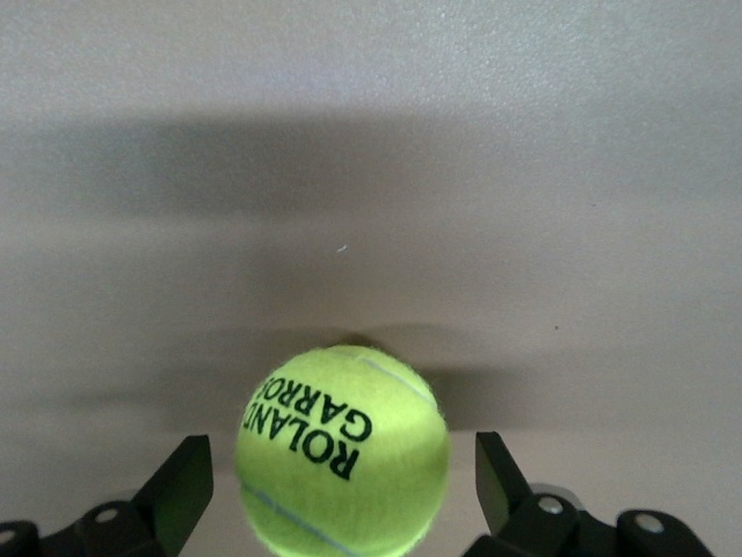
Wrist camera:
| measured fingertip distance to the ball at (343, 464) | 5 centimetres |
